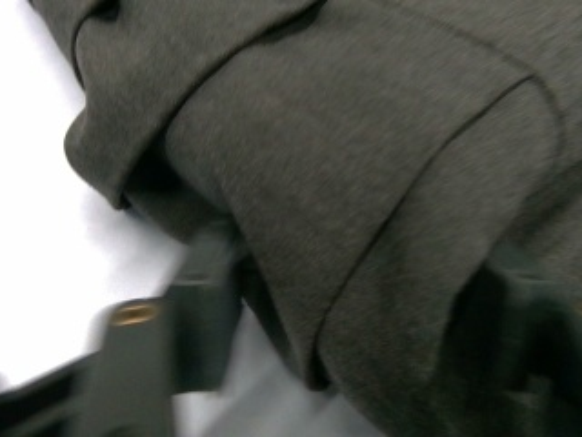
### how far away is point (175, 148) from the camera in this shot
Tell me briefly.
Along the camera's viewing axis, point (175, 148) is 9.8 cm out.

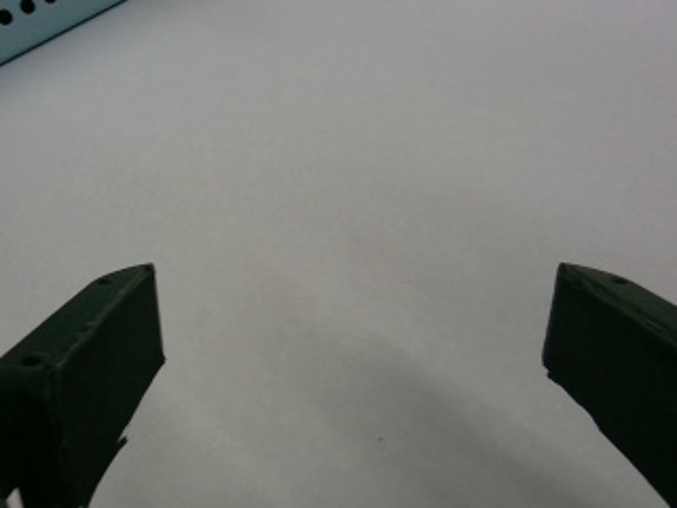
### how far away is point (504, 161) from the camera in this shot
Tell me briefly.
Along the camera's viewing axis, point (504, 161) is 19.4 cm out.

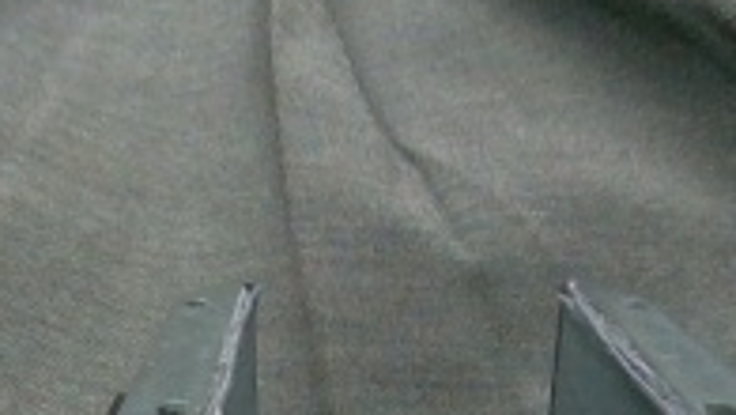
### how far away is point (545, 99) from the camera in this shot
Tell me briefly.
Along the camera's viewing axis, point (545, 99) is 21.0 cm out.

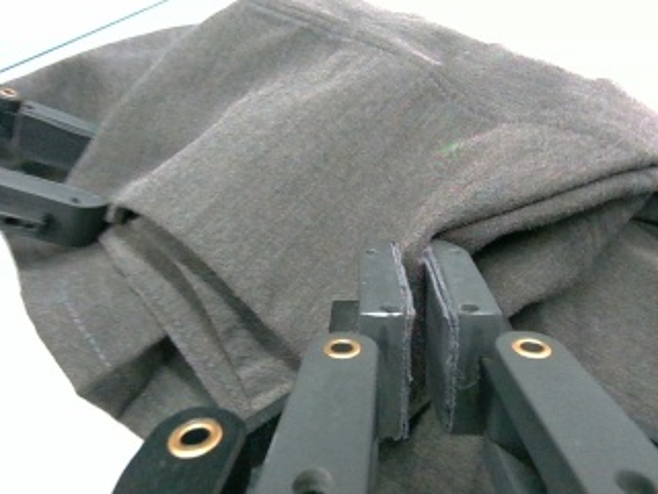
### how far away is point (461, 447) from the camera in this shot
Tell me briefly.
Along the camera's viewing axis, point (461, 447) is 9.5 cm out.

